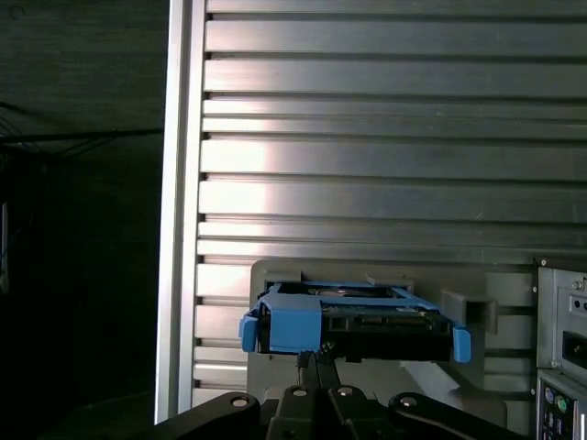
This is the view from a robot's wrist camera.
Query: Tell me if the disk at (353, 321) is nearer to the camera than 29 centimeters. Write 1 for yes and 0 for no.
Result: 1
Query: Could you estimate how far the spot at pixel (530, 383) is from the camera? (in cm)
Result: 33 centimeters from the camera.
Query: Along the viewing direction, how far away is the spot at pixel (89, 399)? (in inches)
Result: 46 inches.
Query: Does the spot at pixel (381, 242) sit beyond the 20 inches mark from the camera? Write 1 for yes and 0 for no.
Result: 0
